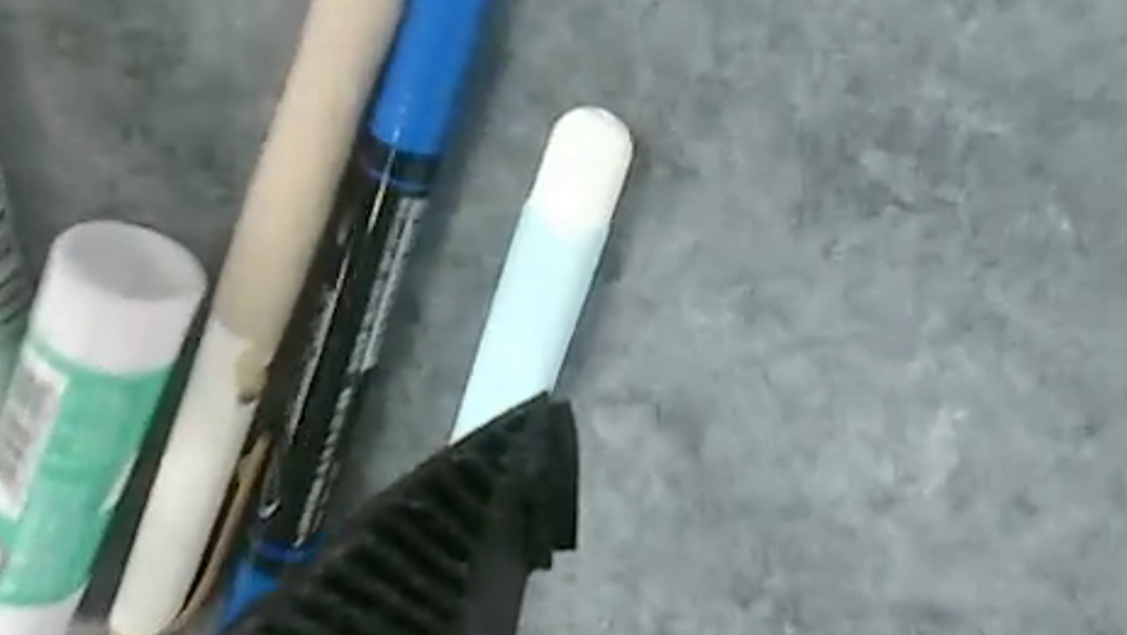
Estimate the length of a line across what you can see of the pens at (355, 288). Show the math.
Real size: about 1.2 cm
Opposite edges: (310, 273), (393, 301)
Size in pixels = sqrt((393 - 310)^2 + (301 - 273)^2) = 88 px
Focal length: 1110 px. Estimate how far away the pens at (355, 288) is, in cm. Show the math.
Distance = focal length * real size / size in pixels = 1110 * 1.2 / 88 = 15.1 cm
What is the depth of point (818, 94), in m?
0.14
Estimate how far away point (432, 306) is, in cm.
16.1
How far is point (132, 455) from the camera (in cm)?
16.1
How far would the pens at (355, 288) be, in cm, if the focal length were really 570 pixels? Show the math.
Distance = focal length * real size / size in pixels = 570 * 1.2 / 88 = 7.8 cm
